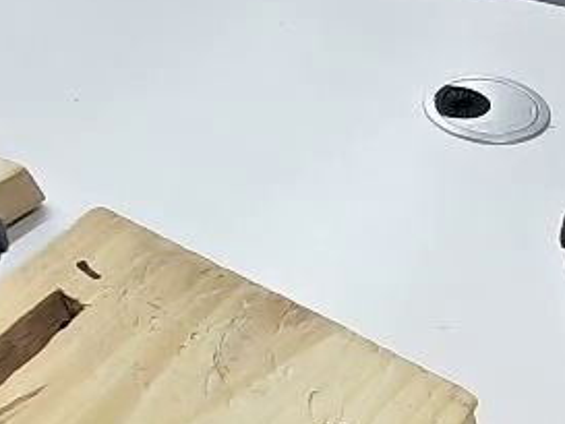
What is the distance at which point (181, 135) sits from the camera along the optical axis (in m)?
0.291

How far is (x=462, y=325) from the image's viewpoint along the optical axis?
0.208 metres

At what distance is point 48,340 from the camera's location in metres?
0.184

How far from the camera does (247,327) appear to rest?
0.576 ft

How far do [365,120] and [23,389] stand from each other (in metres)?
0.194

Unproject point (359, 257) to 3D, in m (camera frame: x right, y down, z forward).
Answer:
(0.028, 0.017, 0.232)

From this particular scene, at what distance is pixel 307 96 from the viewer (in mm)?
314

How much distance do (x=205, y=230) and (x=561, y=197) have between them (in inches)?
5.60

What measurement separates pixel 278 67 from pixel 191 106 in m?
0.056

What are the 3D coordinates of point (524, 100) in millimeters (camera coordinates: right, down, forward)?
(117, -54, 306)

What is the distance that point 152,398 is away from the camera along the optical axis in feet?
0.523

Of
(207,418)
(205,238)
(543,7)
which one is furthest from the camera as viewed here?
(543,7)

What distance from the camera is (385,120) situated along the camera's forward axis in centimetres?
29.7

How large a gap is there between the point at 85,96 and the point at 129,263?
155 mm

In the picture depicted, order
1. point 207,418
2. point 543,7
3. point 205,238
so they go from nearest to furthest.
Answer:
point 207,418
point 205,238
point 543,7

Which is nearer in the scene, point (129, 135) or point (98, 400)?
point (98, 400)

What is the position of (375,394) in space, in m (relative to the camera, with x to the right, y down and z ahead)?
(0.023, 0.046, 0.160)

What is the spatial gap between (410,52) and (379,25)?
3.7cm

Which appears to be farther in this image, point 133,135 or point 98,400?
point 133,135

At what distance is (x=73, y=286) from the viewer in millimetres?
188

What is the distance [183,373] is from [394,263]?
9.6cm

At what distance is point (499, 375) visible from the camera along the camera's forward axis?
194mm

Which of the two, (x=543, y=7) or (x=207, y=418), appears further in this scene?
(x=543, y=7)
